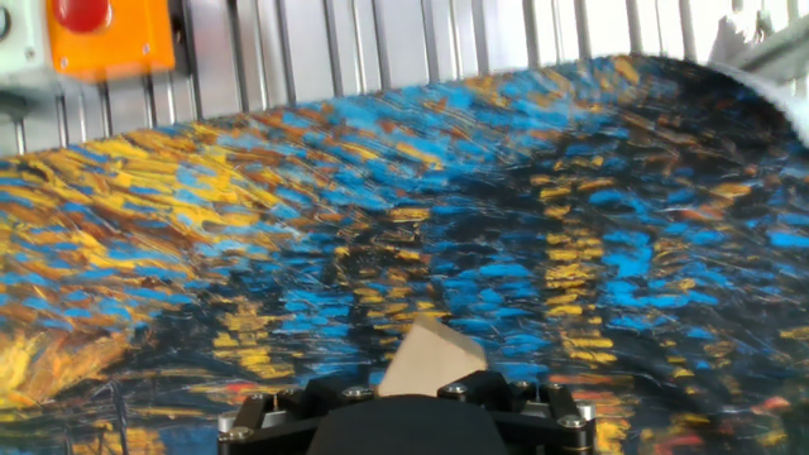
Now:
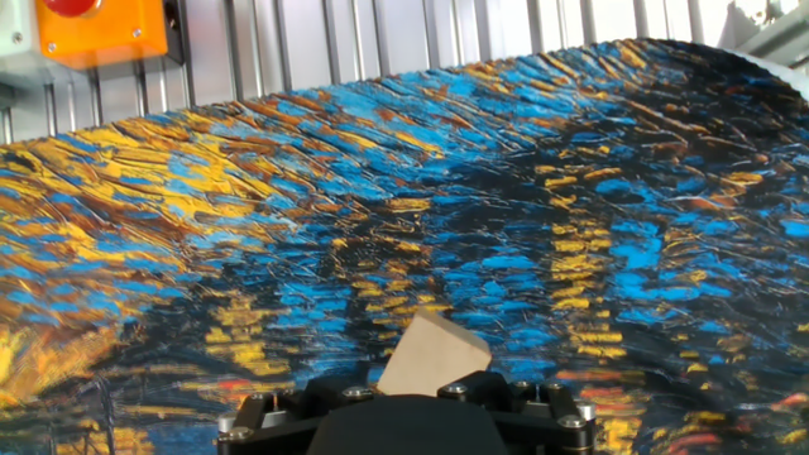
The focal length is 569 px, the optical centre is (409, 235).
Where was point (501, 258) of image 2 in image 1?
[497, 266]
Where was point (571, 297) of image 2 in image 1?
[565, 304]
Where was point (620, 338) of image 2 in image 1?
[610, 343]
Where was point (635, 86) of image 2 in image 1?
[628, 101]
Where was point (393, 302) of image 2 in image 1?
[394, 308]
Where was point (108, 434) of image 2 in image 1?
[121, 434]
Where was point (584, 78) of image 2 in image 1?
[579, 93]
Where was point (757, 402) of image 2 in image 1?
[741, 406]
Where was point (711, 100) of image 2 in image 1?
[701, 114]
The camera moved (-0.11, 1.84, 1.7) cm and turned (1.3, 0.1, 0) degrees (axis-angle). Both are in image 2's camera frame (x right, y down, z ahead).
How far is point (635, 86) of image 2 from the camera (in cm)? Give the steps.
In image 1: (628, 101)
Lens distortion: small
With the camera's turn undone = (628, 101) rotated by (-1.3, -0.1, 0) degrees = (626, 115)
Shift in y = 115 - 86 = 29 px
Pixels from centre = 115 - 235 = -120 px
Depth = (focal length × move down - pixels from centre × move ahead) / shift = (569 × 1.84 - (-120) × 1.7) / 29 = (1046.96 - (-204)) / 29 = 1250.96 / 29 = 43.1 cm
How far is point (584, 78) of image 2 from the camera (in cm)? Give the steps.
In image 1: (579, 93)
Lens distortion: small
With the camera's turn undone = (579, 93) rotated by (-1.3, -0.1, 0) degrees = (577, 107)
Shift in y = 107 - 78 = 29 px
Pixels from centre = 107 - 235 = -128 px
Depth = (focal length × move down - pixels from centre × move ahead) / shift = (569 × 1.84 - (-128) × 1.7) / 29 = (1046.96 - (-217.6)) / 29 = 1264.56 / 29 = 43.6 cm
